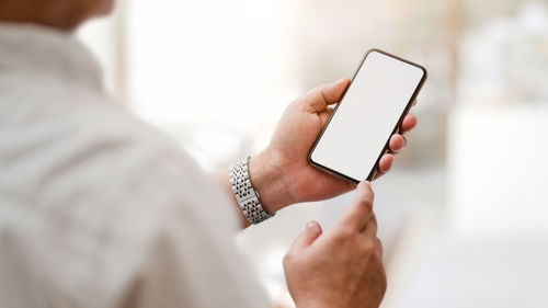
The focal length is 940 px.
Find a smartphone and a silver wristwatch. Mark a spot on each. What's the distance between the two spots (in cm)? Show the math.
Smartphone: pixel (367, 116), depth ≈ 104.7 cm
Silver wristwatch: pixel (247, 193), depth ≈ 106.5 cm
Gap across the image ≈ 16.0 cm
Depth gap = 106.5 - 104.7 = 1.8 cm
Total distance = sqrt(gap across the image^2 + depth gap^2) = sqrt(16.0^2 + 1.8^2) = 16.1 cm
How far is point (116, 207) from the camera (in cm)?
65.3
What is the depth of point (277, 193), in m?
1.07
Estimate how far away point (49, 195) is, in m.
0.65
